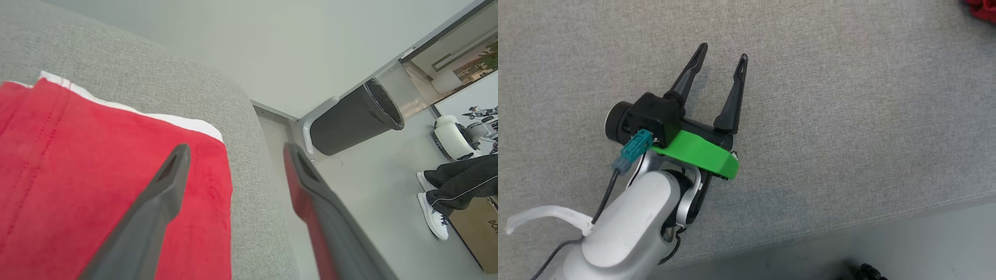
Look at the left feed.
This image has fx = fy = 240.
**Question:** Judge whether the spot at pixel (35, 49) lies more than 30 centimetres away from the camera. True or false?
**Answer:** False

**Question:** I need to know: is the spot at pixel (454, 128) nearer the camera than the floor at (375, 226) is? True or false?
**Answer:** False

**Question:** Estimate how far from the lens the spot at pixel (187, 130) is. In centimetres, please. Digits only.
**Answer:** 18.7

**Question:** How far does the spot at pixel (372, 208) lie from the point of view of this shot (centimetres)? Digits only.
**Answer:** 119.0

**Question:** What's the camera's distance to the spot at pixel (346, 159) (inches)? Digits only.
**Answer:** 49.9

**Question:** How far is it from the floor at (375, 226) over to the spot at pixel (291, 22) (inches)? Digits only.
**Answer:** 38.8

